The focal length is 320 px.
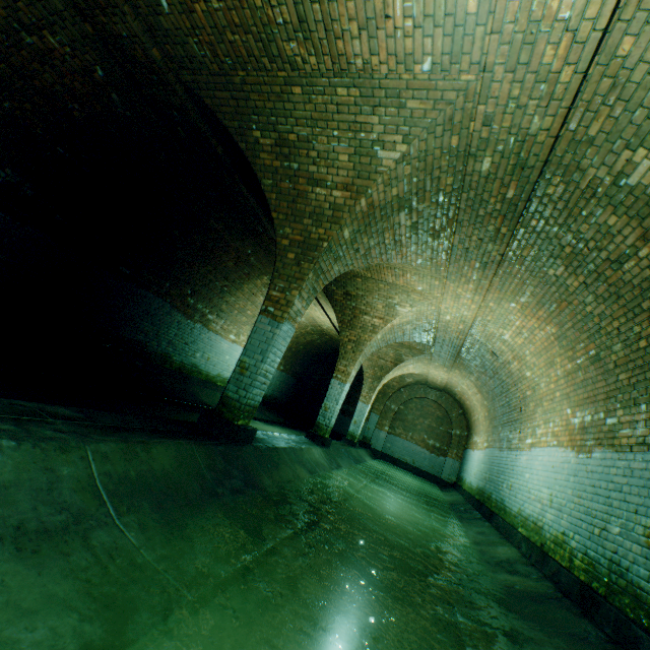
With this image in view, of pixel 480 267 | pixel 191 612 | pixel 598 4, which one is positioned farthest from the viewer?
pixel 480 267

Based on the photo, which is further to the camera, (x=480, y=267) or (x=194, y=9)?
(x=480, y=267)

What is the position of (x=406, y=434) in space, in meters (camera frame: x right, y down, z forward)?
(4.51, 6.03, 17.94)

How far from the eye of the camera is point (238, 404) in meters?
4.64

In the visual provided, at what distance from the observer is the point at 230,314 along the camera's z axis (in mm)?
11555

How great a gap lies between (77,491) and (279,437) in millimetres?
5152

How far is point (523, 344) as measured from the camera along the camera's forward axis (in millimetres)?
7133

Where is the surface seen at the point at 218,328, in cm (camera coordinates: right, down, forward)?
(-370, 12, 1134)

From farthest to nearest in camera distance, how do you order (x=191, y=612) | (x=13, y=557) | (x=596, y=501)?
(x=596, y=501), (x=191, y=612), (x=13, y=557)

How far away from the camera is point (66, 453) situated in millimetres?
2164

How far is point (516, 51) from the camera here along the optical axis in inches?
110

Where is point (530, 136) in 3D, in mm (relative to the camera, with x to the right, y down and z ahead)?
(2154, -1973, 3404)

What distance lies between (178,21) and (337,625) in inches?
248

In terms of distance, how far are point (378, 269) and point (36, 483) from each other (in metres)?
6.95

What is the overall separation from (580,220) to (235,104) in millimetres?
4836

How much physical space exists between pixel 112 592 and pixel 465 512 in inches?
392

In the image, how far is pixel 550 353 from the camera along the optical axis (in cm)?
618

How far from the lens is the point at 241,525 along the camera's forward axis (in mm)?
2914

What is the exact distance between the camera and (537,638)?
9.96 feet

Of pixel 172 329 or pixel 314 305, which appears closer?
pixel 172 329

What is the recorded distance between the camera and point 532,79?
116 inches

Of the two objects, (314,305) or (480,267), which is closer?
(480,267)

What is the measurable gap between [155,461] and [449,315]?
729 centimetres
